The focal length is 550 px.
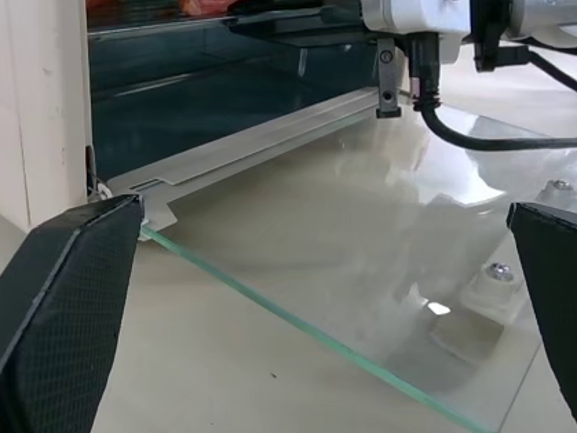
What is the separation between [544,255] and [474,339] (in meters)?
0.153

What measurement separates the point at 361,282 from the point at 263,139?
3.25 inches

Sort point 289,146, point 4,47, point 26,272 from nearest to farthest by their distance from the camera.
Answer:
point 26,272 < point 4,47 < point 289,146

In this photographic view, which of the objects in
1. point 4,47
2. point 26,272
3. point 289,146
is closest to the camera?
point 26,272

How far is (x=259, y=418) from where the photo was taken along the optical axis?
0.188 meters

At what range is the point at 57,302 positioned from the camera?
0.066 meters

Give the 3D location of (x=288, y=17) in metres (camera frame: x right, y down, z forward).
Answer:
(0.000, -0.107, 0.284)

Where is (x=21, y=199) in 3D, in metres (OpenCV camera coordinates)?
(-0.104, -0.007, 0.211)

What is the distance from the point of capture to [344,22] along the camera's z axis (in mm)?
268

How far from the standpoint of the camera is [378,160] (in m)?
0.380

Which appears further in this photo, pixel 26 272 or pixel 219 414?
pixel 219 414

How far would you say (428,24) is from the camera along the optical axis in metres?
0.227

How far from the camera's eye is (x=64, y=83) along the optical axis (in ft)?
0.576

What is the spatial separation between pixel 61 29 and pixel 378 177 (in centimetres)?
23.6

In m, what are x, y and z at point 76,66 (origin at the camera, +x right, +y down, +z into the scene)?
(-0.070, -0.049, 0.175)

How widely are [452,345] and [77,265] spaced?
0.191 metres

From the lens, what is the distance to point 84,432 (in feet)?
0.248

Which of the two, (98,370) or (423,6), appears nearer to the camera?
(98,370)

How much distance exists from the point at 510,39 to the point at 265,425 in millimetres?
208

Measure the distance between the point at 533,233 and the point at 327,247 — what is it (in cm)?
19.3

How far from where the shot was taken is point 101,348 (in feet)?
0.263

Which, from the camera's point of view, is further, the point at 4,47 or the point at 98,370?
the point at 4,47

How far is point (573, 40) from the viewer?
24.9 centimetres
